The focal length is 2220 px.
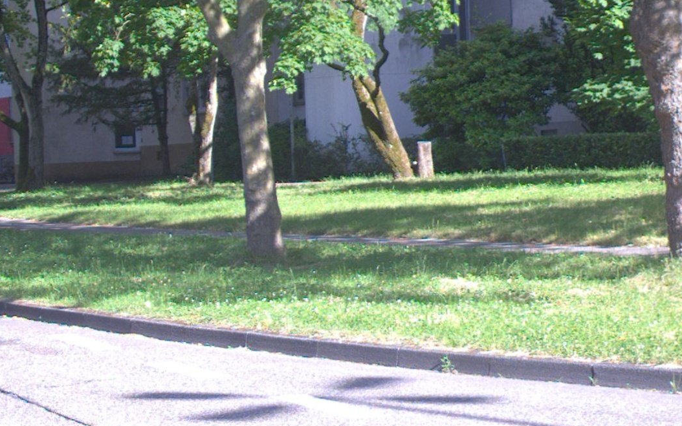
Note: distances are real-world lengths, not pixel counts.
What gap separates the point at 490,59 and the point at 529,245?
90.2ft

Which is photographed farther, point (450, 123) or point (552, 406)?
point (450, 123)

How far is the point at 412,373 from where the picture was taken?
15.3 metres

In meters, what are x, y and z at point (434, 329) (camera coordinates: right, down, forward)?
(0.70, 0.86, 16.52)

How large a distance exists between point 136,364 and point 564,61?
3720 cm

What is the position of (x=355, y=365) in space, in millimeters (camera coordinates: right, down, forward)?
(105, 1095, 16027)

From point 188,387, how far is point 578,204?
1862 centimetres

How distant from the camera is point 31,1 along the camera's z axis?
70.0 meters

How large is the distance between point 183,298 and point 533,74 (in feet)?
111

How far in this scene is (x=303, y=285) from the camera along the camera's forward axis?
855 inches

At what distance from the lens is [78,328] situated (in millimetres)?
19555

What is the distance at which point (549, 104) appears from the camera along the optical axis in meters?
52.9

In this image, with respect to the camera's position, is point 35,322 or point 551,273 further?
point 551,273

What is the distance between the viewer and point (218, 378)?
1523cm

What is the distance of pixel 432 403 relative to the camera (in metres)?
13.3

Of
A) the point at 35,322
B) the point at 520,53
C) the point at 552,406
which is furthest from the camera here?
the point at 520,53

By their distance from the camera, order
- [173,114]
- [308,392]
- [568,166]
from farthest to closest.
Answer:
1. [173,114]
2. [568,166]
3. [308,392]

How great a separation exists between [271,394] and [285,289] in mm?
6186

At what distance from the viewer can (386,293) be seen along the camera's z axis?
20125 mm

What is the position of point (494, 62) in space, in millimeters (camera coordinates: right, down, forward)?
(3711, -3619, 53393)

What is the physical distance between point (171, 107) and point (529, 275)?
176 feet

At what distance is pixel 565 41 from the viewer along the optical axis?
54342mm

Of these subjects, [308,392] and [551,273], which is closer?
[308,392]
